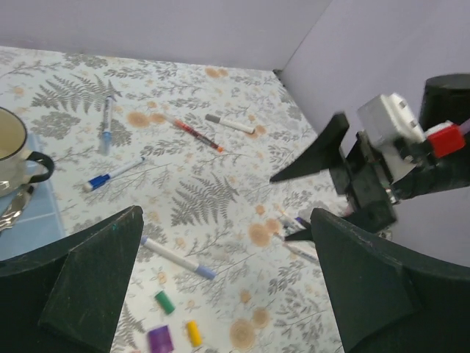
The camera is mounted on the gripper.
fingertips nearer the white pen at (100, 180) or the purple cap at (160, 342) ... the purple cap
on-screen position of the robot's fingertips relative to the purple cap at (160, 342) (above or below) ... above
